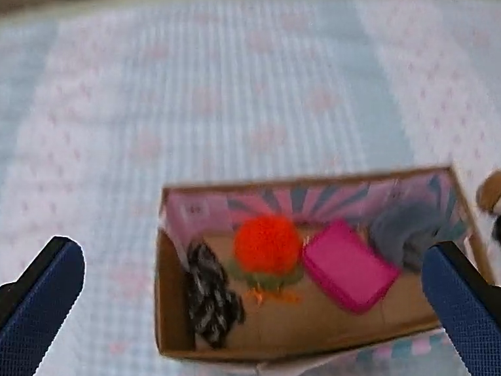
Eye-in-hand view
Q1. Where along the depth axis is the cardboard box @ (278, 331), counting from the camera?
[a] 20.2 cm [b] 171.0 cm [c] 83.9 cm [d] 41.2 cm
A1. d

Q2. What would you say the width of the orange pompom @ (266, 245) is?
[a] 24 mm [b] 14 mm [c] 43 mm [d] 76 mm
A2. d

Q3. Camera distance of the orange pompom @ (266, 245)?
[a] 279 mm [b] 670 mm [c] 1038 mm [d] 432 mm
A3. d

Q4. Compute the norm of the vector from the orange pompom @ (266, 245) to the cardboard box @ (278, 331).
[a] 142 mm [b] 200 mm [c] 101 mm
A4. c

